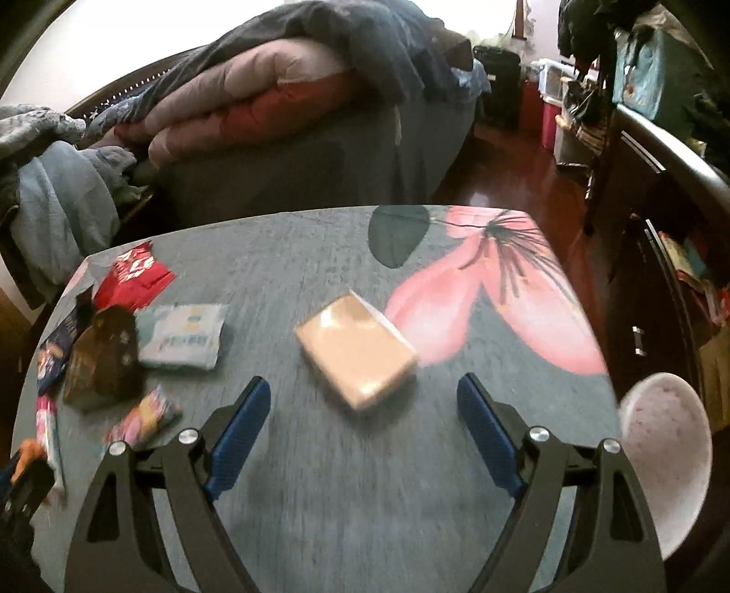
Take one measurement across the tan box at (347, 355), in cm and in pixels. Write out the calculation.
Real size ≈ 3.8 cm
Edges: (324, 376), (389, 321)
Size in pixels = √((389 - 324)² + (376 - 321)²) = 85 px
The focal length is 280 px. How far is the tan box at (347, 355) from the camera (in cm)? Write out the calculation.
Depth = focal length · real size / size in pixels = 280 · 3.8 / 85 = 12.5 cm
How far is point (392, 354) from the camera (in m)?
0.116
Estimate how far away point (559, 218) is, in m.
1.052
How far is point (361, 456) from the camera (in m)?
0.107
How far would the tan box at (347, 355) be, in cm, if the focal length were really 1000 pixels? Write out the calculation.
Depth = focal length · real size / size in pixels = 1000 · 3.8 / 85 = 44.7 cm
